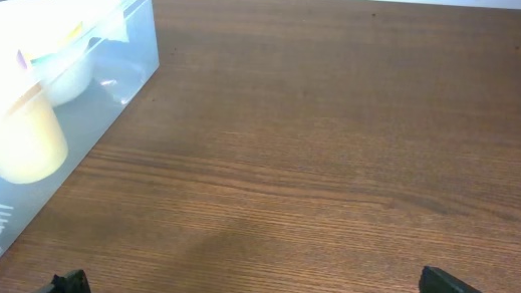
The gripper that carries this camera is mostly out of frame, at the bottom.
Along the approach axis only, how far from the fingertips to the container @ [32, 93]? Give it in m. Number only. 0.147
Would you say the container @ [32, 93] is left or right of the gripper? left
